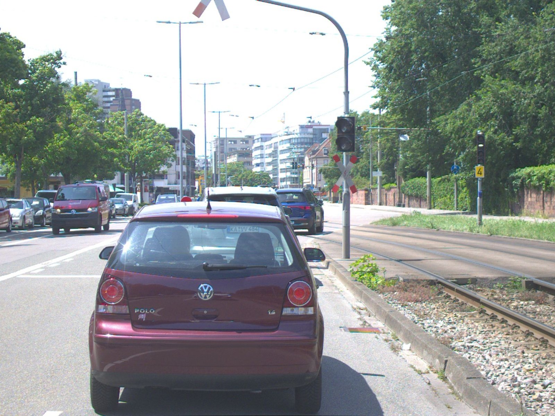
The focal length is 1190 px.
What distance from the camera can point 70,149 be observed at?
7683cm

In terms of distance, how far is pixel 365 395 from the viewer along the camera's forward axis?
9404 millimetres

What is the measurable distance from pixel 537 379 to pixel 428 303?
6.85 meters

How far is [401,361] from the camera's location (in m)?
11.2

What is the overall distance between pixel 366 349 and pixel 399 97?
60.7 m

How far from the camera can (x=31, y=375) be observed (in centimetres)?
1007

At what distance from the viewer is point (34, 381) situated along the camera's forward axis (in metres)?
9.58

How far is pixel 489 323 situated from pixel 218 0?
12643mm

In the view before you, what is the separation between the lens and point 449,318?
14.2 meters

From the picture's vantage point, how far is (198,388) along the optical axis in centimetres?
754

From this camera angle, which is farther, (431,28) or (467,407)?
(431,28)

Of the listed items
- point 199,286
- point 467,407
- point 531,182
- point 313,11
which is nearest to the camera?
point 199,286

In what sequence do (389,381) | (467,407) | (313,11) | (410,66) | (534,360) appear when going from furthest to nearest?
(410,66) → (313,11) → (534,360) → (389,381) → (467,407)

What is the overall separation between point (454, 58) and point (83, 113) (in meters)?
24.0

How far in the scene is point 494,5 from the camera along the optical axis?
67.2 meters

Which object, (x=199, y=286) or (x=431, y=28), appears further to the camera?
(x=431, y=28)

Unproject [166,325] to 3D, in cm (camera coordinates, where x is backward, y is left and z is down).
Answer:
(-757, 71, 74)

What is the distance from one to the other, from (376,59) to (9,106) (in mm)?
26188

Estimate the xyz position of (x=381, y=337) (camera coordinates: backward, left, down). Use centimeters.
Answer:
(-1311, -114, 142)

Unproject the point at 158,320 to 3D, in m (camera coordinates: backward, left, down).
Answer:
(-7.64, 0.77, 0.72)

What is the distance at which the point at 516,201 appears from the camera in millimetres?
65812

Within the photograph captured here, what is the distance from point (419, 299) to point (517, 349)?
478 centimetres

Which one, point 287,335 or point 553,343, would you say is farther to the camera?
point 553,343
